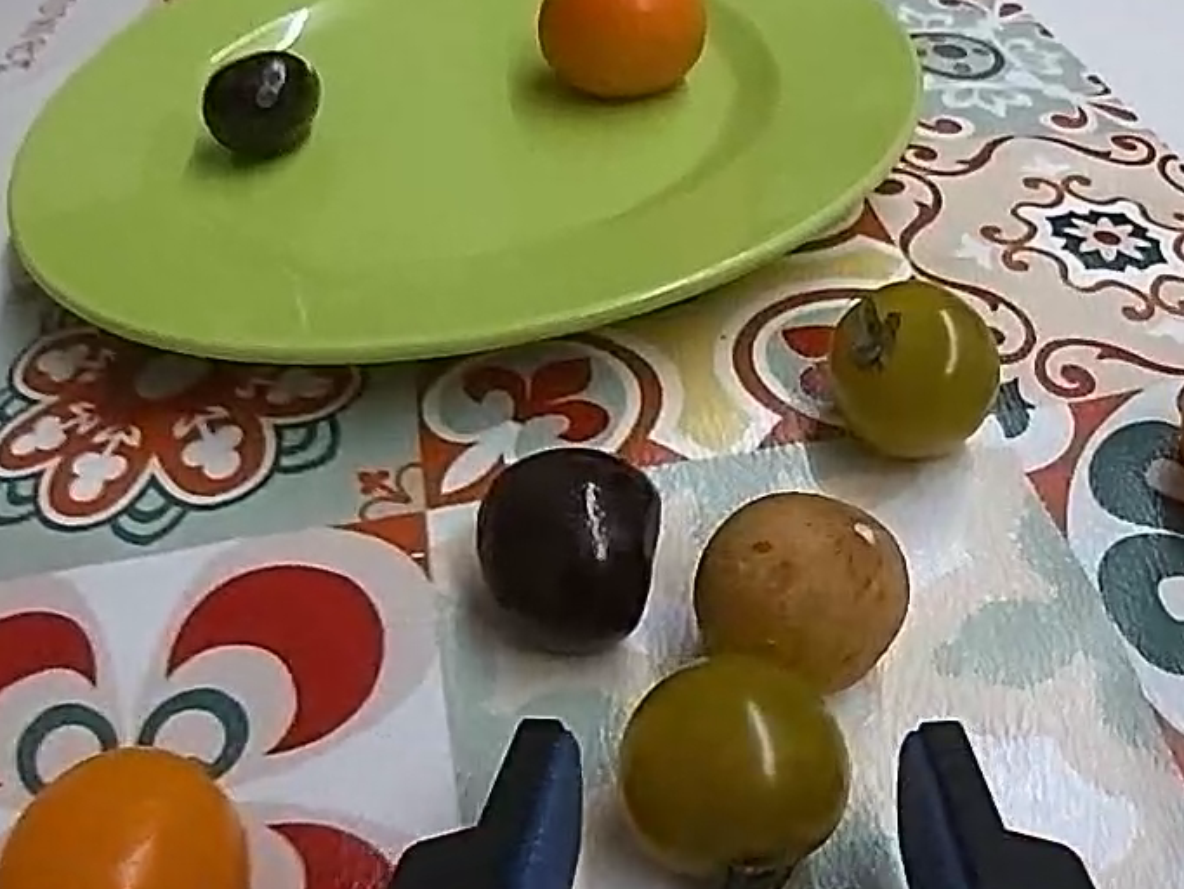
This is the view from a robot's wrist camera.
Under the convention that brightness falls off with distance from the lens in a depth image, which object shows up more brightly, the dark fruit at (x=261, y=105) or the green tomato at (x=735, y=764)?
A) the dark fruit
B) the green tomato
B
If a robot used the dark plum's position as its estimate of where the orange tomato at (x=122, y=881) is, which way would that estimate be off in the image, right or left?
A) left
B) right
B
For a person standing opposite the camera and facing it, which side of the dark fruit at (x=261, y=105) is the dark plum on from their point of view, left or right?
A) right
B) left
B
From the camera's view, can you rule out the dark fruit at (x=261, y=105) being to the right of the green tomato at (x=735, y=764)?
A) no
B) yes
B
